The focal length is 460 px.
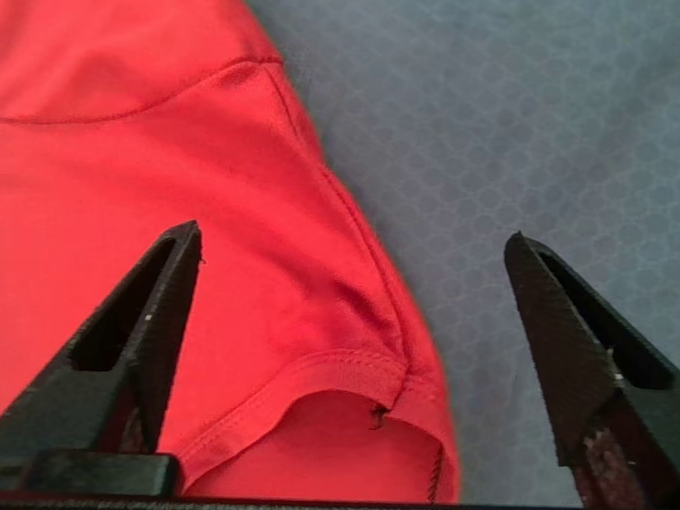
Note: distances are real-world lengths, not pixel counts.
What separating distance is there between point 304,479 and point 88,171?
0.15 meters

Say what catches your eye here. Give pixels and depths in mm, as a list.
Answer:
- garment (72, 212): 185 mm

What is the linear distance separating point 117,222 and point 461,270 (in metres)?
0.13

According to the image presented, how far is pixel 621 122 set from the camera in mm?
144

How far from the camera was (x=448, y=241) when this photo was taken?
0.15 meters

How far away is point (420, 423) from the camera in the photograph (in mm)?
140

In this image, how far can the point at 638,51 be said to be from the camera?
0.14 metres

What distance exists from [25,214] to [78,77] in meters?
0.06

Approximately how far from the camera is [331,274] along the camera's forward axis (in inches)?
6.11

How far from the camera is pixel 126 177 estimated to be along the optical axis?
17.8 cm

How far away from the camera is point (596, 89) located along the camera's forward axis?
14.6cm

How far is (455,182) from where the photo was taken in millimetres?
151

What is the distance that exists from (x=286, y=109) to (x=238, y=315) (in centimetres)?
7.5

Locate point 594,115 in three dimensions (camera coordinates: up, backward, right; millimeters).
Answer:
(43, -145, 78)

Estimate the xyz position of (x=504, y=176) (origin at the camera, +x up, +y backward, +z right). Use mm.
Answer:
(25, -148, 52)
